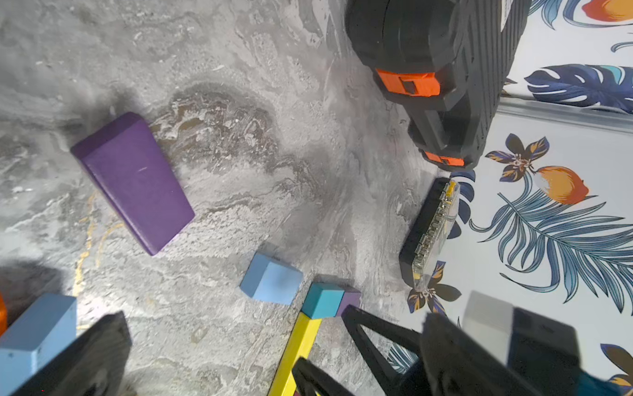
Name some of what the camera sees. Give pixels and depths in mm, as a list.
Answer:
- loose purple block (134, 181): 127 mm

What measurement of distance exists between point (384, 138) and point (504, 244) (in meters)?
0.538

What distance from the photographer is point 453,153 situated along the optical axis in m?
0.426

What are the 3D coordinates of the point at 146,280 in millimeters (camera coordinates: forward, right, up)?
(167, -94, -42)

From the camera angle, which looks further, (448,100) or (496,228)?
(496,228)

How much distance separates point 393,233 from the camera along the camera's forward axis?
532 mm

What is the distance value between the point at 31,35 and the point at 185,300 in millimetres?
156

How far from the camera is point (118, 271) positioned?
0.151 m

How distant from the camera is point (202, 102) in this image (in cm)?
15.9

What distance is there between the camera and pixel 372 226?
0.445m

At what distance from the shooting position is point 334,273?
15.11 inches

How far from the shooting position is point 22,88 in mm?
95

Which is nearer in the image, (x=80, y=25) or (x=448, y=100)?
(x=80, y=25)

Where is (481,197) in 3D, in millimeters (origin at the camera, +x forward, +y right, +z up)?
(819, 389, 8)

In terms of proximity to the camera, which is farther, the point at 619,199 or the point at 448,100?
the point at 619,199

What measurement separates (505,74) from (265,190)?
1.439 feet

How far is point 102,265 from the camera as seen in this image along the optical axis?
0.143 metres

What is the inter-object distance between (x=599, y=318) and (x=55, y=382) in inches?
34.00
